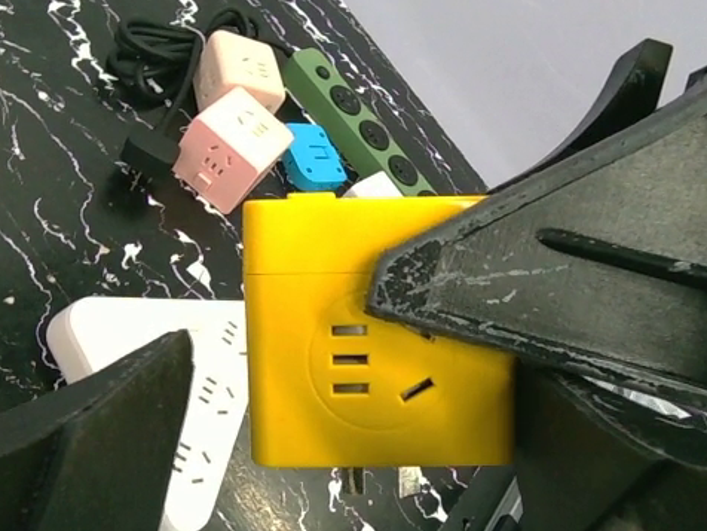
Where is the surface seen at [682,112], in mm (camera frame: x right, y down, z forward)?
(60, -28, 106)

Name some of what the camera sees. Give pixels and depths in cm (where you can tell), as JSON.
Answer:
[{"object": "black cable", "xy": [158, 51]}, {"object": "green strip", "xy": [360, 118], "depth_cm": 57.6}, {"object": "blue cube", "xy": [314, 156], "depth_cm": 52.3}]

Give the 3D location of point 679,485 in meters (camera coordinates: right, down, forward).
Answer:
(0.041, 0.028, 0.072)

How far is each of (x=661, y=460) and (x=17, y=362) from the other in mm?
326

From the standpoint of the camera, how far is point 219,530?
0.33 meters

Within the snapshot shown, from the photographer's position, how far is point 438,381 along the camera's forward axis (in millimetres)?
120

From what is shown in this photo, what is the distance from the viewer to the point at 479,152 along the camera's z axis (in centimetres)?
75.3

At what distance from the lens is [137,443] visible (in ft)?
0.37

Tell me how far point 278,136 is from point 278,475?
0.24m

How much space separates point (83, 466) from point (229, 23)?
1.644 feet

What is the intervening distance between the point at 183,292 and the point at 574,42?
528mm

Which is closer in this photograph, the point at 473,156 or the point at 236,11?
the point at 236,11

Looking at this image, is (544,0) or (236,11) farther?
(544,0)

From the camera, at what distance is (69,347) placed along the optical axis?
29.1cm

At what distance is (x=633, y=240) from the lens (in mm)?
112

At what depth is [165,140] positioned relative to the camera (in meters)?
0.41

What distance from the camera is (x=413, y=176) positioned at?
1.896ft

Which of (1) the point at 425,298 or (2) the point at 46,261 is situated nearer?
(1) the point at 425,298
